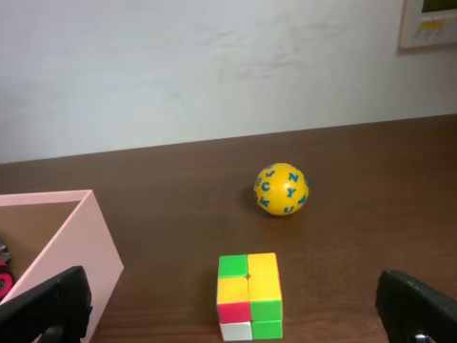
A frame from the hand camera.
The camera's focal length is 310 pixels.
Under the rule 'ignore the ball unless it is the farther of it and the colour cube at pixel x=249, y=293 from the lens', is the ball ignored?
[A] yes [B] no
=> B
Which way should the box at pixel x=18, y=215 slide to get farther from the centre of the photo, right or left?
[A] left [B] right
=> A
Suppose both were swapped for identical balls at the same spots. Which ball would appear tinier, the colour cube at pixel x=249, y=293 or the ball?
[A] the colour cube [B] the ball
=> B
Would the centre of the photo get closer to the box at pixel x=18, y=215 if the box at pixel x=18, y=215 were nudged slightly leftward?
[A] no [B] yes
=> A
